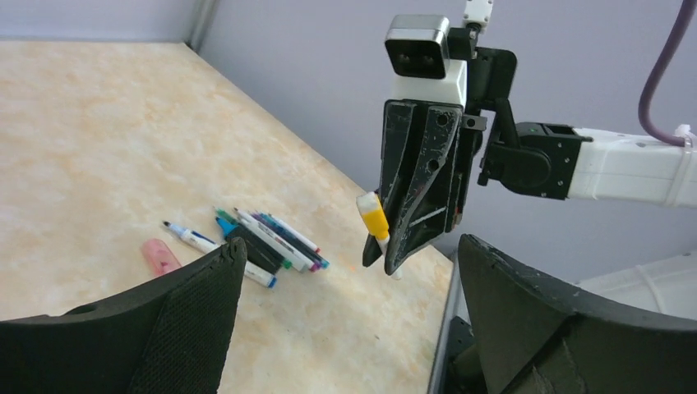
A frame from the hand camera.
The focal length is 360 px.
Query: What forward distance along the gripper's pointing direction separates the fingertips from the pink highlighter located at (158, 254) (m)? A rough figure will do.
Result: 0.10 m
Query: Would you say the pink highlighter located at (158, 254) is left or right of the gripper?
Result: left
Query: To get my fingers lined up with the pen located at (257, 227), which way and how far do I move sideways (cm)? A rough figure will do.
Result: left by 12 cm
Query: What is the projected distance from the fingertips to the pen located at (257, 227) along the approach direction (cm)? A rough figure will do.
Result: 18 cm
